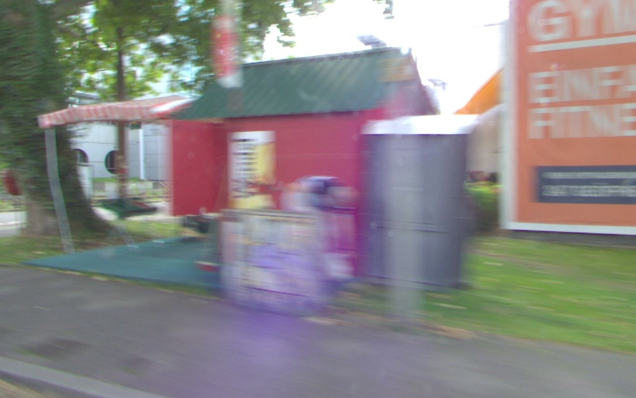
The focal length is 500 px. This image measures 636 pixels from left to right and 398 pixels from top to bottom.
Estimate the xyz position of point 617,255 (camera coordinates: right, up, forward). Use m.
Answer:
(5.45, -0.99, 8.72)

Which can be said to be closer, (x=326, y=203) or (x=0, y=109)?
(x=326, y=203)

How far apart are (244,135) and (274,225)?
2.37 m

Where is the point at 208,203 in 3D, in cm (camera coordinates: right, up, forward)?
(-155, -6, 729)

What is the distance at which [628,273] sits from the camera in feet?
24.6

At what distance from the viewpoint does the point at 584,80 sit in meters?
10.2

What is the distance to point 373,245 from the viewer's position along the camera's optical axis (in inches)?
248

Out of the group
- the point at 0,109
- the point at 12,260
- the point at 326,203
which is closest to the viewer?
the point at 326,203

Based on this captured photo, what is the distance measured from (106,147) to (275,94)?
168 feet

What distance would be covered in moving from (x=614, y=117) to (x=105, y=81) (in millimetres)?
14481

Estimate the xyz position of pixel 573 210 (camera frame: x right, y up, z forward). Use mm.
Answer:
(5549, -245, 10445)

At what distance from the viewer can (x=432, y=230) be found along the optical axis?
587 cm

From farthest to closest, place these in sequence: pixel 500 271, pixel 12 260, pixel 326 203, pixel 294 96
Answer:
pixel 12 260, pixel 500 271, pixel 294 96, pixel 326 203

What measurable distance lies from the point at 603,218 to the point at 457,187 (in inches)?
242

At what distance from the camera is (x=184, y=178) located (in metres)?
6.97

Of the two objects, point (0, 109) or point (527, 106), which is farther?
point (527, 106)

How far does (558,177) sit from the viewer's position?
10567 millimetres

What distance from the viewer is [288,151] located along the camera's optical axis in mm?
6745

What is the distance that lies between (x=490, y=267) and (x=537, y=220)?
3803 millimetres

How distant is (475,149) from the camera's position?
649 cm

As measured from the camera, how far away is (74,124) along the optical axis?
10.0m

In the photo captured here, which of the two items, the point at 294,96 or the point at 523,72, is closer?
the point at 294,96

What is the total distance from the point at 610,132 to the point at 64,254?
10530mm
